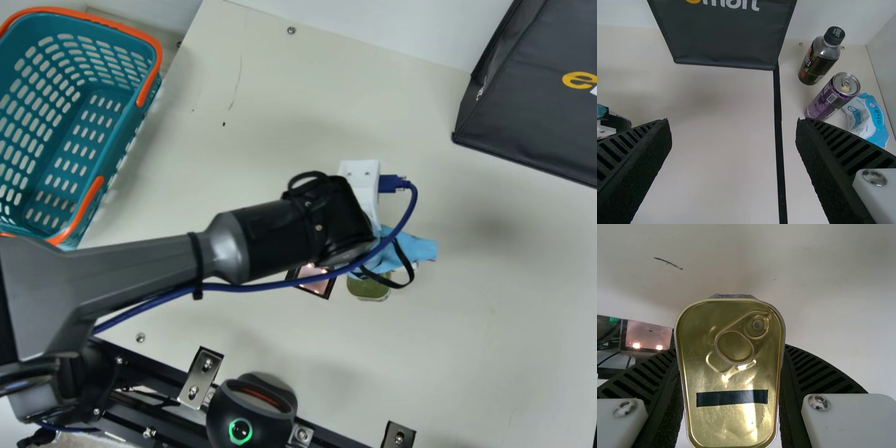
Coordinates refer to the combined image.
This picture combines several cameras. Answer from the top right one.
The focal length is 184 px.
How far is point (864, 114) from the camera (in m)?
0.43
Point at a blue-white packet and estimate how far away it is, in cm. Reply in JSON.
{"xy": [868, 119], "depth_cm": 42.1}
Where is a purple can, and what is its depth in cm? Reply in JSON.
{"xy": [831, 98], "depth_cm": 36.8}
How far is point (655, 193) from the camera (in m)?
0.38
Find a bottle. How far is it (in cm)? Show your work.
Position in the image: (820, 58)
Edge pixels: (808, 84), (837, 26)
Size in pixels = sqrt((837 - 808)^2 + (84 - 26)^2) = 65 px
Actual size ≈ 16.4 cm
Depth = focal length * actual size / size in pixels = 184 * 16.4 / 65 = 46.4 cm
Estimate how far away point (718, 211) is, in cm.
37.8
